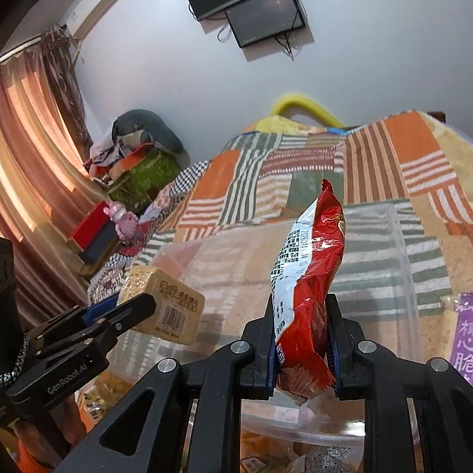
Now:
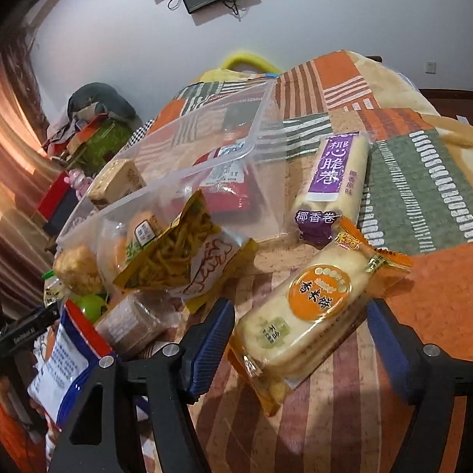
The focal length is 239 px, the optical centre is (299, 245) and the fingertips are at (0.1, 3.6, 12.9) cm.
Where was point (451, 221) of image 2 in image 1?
out of view
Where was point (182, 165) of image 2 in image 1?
[251, 275]
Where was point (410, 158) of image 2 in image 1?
out of view
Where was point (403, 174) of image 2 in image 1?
out of view
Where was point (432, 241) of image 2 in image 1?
out of view
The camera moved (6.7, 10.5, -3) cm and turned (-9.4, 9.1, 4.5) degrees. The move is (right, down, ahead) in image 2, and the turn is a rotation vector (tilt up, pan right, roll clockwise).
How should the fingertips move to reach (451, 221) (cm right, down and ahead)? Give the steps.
In image 1: out of view, so can't triangulate
Estimated depth ~ 13.8 cm
Right of the camera ~ 10.3 cm
Down from the camera ~ -1.6 cm
Offset = (right, down, depth) - fingertips = (10.3, -1.6, 13.8) - (0.1, 3.6, 12.9) = (10.2, -5.2, 0.9) cm
Between the fingers? no
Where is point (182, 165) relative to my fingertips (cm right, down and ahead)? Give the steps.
In image 1: (251, 275)
Lens distortion: too large to triangulate
Estimated depth ~ 28.0 cm
Right of the camera ~ -15.8 cm
Down from the camera ~ -10.7 cm
Offset = (right, down, depth) - fingertips = (-15.8, -10.7, 28.0) - (0.1, 3.6, 12.9) = (-15.9, -14.3, 15.1) cm
Between the fingers? no
